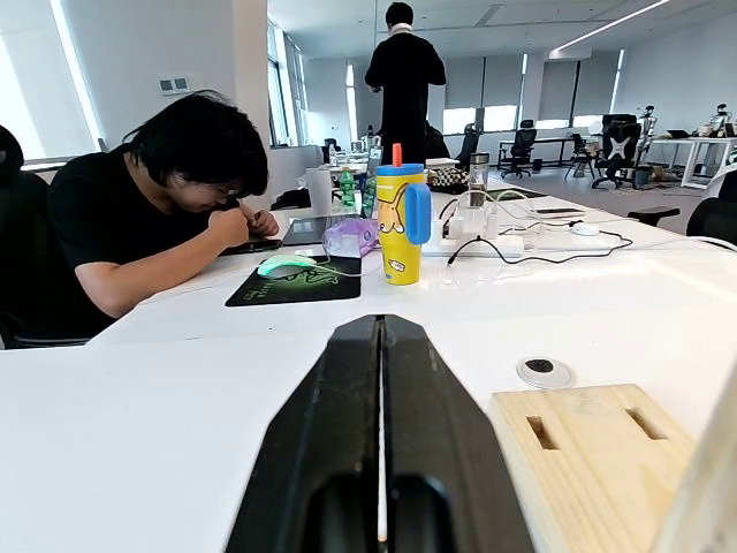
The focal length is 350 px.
Question: Along the viewing direction, how far away is point (27, 434)?
Answer: 34.4 cm

Question: In terms of distance to the camera, which is greater: point (68, 516) or point (179, 379)?
Answer: point (179, 379)

Question: What's the z-distance of point (561, 500) from the camera?
Answer: 23.0 cm

Question: Depth to point (709, 285), please.
Answer: 56.0 cm

